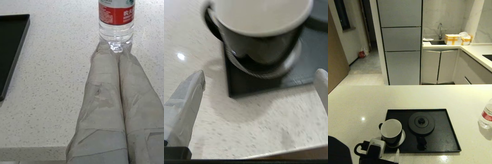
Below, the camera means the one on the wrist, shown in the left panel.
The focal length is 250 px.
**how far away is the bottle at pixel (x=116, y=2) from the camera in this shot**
38.0 centimetres

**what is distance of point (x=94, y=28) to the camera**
51.0 centimetres

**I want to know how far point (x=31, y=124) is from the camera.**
35.9 centimetres

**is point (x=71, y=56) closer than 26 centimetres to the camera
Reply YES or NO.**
NO

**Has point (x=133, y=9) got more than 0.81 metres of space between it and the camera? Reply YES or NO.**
NO

